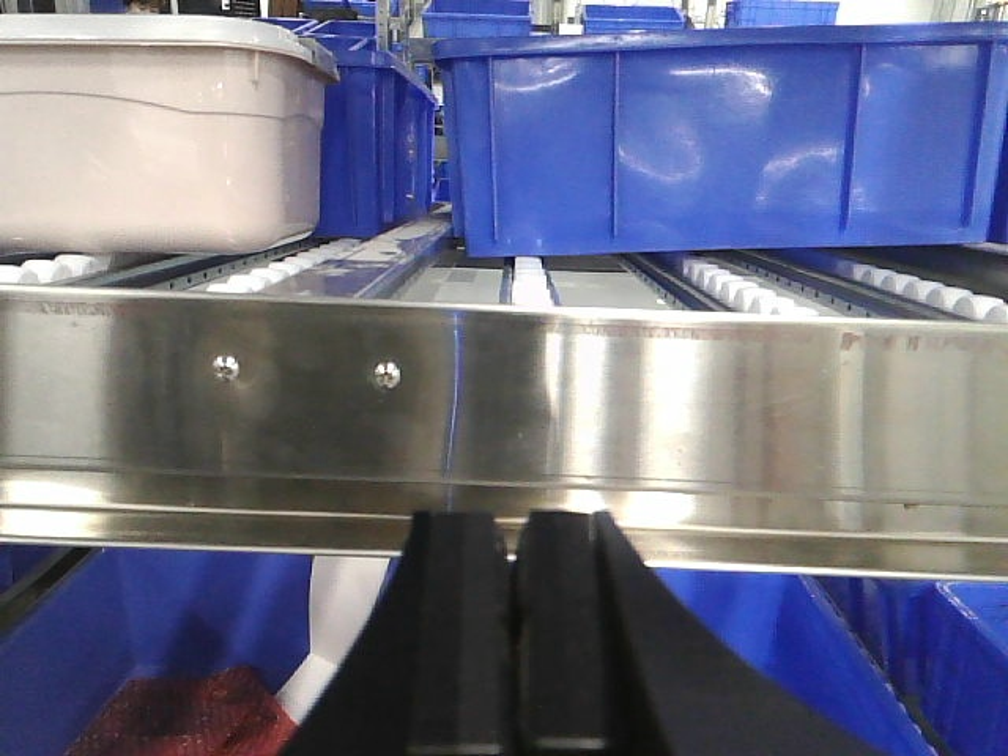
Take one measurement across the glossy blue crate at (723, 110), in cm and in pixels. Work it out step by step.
Physical size ≈ 16.3 cm
Endpoints: (721, 31), (727, 248)
Apparent size = √((727 - 721)² + (248 - 31)²) = 217 px
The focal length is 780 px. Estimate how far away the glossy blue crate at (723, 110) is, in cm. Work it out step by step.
Distance = focal length × physical size / apparent size = 780 × 16.3 / 217 = 58.6 cm
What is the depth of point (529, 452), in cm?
27.6
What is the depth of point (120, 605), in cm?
85.8
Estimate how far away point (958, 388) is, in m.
0.27
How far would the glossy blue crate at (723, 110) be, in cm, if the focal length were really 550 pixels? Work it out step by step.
Distance = focal length × physical size / apparent size = 550 × 16.3 / 217 = 41.3 cm
